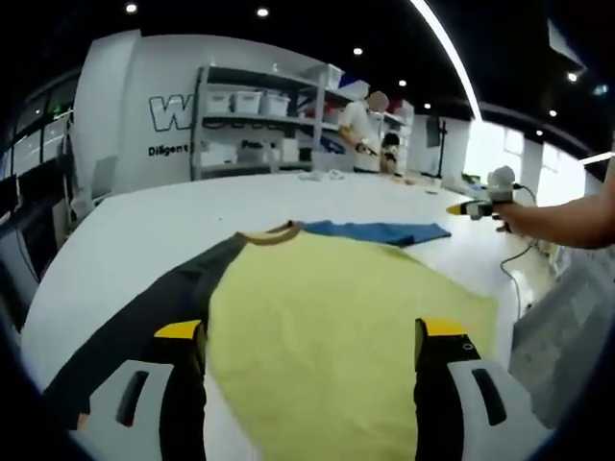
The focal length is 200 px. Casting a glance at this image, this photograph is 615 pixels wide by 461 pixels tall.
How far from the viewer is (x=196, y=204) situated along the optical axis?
54.9 centimetres

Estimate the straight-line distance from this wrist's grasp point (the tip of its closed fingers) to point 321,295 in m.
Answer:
0.128

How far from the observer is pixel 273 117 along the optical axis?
6.562ft

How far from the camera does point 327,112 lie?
2875 mm

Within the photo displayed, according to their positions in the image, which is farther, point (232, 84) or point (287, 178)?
point (232, 84)

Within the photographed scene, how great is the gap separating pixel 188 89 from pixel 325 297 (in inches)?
108.70

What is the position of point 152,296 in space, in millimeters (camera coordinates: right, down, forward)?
(-205, 85, 193)

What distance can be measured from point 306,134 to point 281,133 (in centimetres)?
45.9

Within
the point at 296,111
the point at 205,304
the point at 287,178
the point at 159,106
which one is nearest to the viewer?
the point at 205,304

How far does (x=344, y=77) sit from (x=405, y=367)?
14.152 feet

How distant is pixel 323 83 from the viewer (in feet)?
7.194

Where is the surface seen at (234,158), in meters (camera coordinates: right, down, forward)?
(-0.887, -0.822, 2.137)

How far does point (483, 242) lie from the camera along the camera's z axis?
468 mm

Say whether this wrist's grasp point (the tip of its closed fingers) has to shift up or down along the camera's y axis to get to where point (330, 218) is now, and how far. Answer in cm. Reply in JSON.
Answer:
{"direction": "up", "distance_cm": 8.1}

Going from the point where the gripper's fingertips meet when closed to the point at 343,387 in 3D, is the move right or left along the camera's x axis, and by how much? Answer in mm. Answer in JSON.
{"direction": "right", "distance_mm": 29}

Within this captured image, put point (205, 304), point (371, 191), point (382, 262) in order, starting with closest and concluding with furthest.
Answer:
point (205, 304) → point (382, 262) → point (371, 191)

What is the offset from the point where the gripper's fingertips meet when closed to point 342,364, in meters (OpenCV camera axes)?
(0.030, 0.072, 0.033)

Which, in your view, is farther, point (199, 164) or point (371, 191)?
point (199, 164)

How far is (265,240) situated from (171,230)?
0.733 feet

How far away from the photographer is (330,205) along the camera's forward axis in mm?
640

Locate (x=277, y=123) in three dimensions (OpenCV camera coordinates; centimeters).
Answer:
(-49.7, -152.1, 260.2)

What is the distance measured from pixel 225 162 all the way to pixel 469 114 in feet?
18.809

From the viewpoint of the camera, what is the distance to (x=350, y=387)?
0.134 metres

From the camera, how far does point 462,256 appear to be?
37.2 centimetres

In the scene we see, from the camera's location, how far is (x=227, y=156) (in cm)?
204.5

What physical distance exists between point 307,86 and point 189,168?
1863 millimetres

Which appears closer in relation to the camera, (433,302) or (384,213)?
(433,302)
